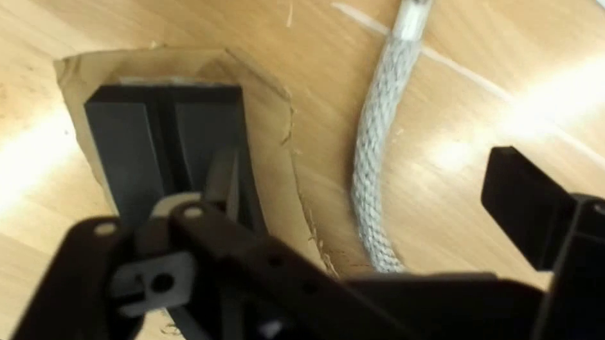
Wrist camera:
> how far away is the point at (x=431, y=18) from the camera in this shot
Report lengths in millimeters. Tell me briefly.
Looking through the camera, the point at (x=431, y=18) is about 255 millimeters away.
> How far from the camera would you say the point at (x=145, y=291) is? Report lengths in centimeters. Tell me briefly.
Along the camera's viewing axis, the point at (x=145, y=291) is 11 centimeters out.
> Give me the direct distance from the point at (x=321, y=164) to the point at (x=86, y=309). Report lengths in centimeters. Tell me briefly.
Measured in 3D, the distance from the point at (x=321, y=164) to the point at (x=86, y=309) is 23 centimeters.
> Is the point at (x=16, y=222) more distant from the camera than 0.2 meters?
yes
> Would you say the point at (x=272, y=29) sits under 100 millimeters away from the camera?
no
